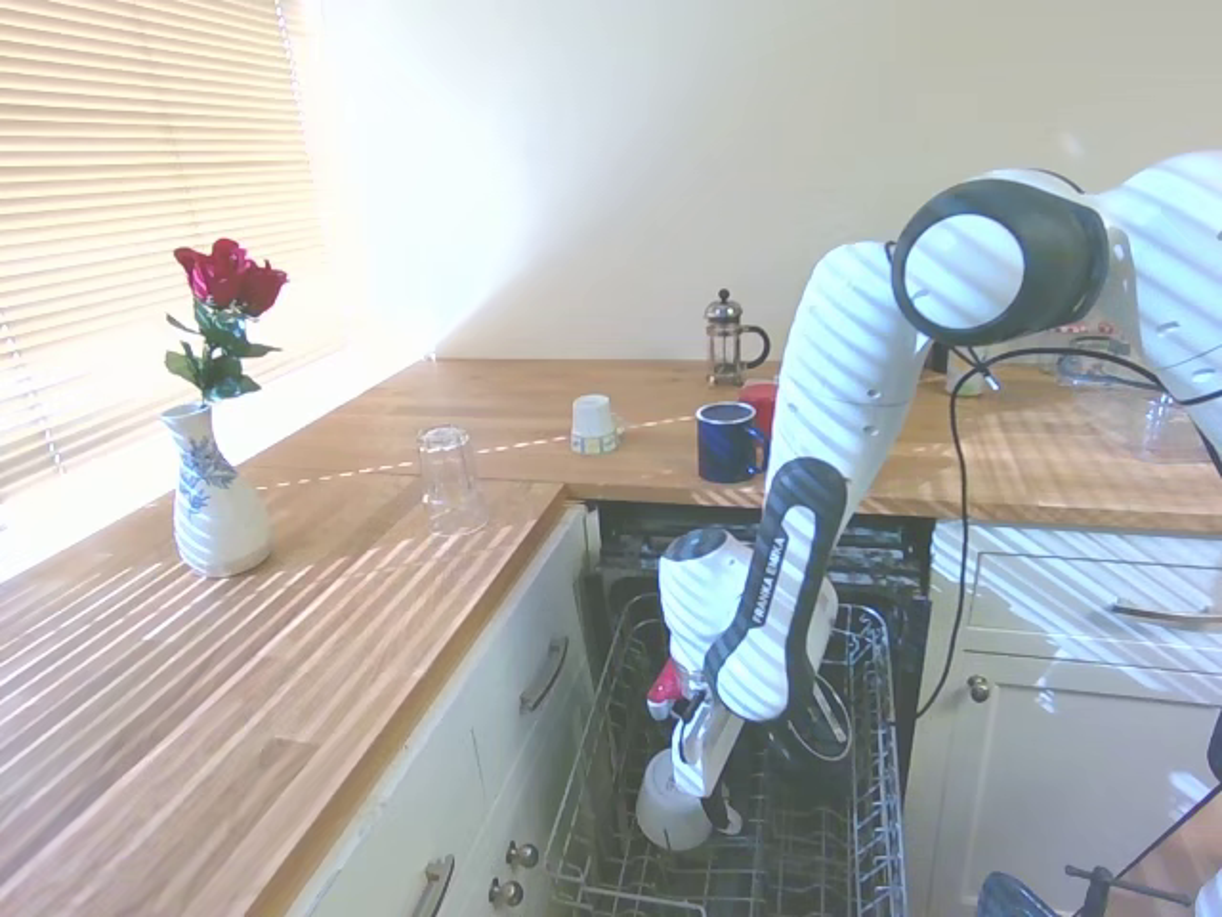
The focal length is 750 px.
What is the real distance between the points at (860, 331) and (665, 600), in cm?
34.2
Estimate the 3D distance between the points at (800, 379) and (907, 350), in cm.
8.3
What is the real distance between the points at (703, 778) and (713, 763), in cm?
2.5
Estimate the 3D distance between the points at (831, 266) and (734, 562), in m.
0.303
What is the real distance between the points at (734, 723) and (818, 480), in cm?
36.8
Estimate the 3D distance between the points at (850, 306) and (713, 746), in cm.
47.8
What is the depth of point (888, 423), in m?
0.604
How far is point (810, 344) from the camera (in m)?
0.597
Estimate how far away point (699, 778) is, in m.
0.763
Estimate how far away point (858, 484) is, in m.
0.604
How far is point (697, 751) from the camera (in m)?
0.757
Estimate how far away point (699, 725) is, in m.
0.774
